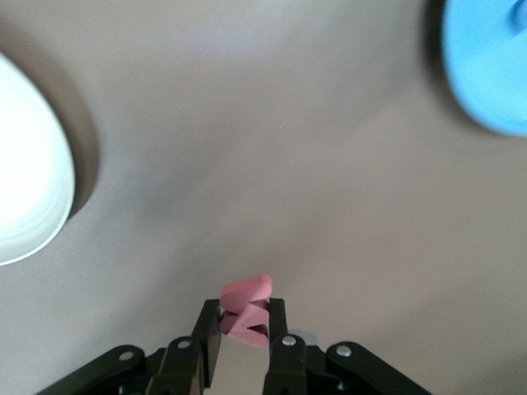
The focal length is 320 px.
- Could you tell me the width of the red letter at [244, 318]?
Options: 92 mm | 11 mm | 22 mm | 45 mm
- 22 mm
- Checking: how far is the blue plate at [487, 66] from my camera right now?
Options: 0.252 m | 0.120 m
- 0.252 m
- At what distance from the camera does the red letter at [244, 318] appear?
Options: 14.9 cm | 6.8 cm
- 14.9 cm
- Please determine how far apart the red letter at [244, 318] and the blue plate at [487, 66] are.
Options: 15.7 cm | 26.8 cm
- 26.8 cm
